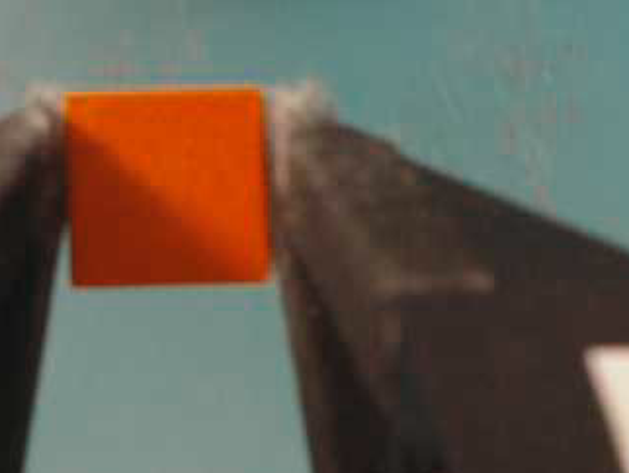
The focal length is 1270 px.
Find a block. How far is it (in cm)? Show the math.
Location: (165, 184)
Edges: (164, 90), (173, 286)
Span in the image = √((173 - 164)² + (286 - 90)²) = 196 px
Actual span ≈ 2.4 cm
Distance = focal length × actual span / span in the image = 1270 × 2.4 / 196 = 15.6 cm
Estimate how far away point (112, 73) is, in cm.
30.8
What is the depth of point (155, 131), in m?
0.154
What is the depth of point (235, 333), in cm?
29.5
